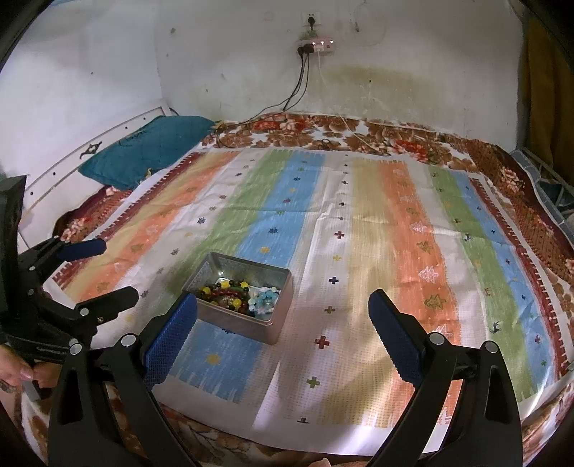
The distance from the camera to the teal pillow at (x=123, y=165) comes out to 0.706 m.
